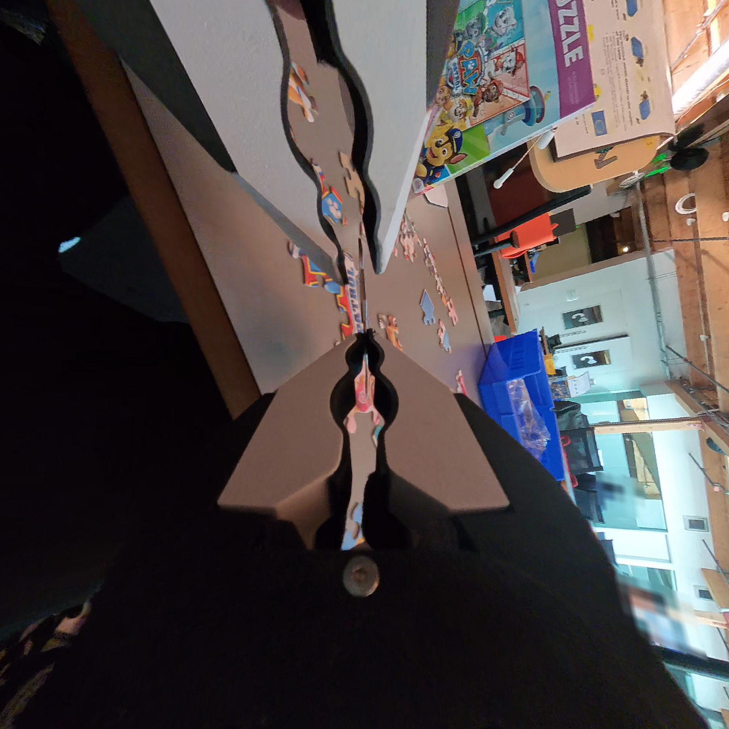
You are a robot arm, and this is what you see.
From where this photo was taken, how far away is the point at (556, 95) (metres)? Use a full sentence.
From the viewpoint of this photo, the point at (556, 95) is 0.333 m away.
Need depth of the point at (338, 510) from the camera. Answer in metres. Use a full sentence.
The point at (338, 510) is at a depth of 0.182 m.
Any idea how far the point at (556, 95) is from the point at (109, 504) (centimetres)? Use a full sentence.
The real-world distance between the point at (556, 95) and the point at (109, 504) is approximately 55.4 cm.
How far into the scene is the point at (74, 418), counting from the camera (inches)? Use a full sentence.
The distance from the camera to the point at (74, 418) is 7.4 in.
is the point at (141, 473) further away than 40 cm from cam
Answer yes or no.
no
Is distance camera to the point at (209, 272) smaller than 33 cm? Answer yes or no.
yes
